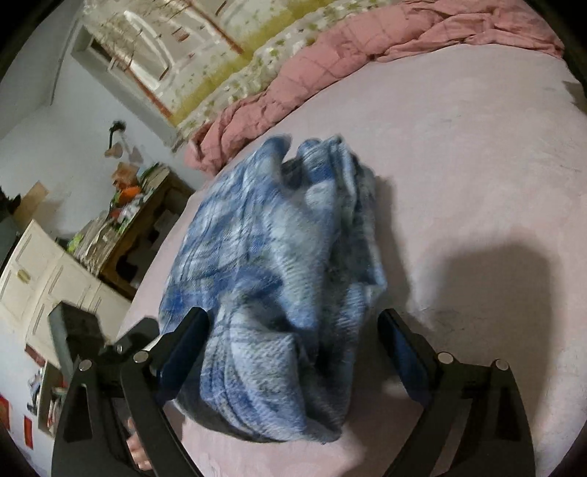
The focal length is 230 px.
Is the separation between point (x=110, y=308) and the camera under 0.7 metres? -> Nope
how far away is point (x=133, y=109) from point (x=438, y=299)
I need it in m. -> Roughly 1.933 metres in a straight line.
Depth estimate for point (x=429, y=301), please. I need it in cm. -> Roughly 9.7 centimetres.
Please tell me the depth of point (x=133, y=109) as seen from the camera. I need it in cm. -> It's roughly 112.9 centimetres from the lens.
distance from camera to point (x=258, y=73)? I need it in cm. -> 88.7 centimetres, roughly.
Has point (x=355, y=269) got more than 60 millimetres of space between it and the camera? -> Yep
